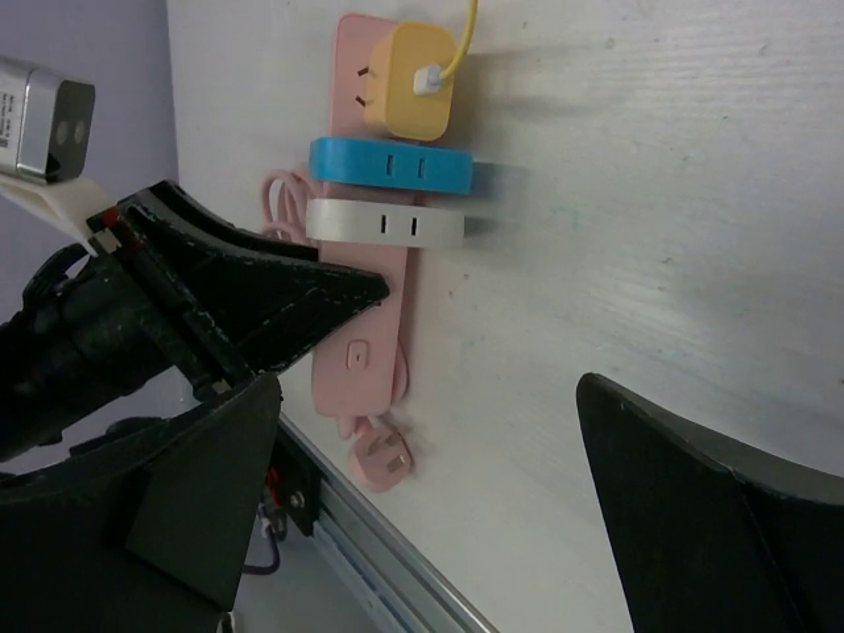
In a y-up frame laid over the photo, is the y component of the offset vector from the white plug located at (332, 220) toward the pink plug located at (379, 455) positive or negative? Answer: negative
If the photo were read like a map with north at the top, which of the pink plug located at (379, 455) or the white plug located at (332, 220) would be further north? Answer: the white plug
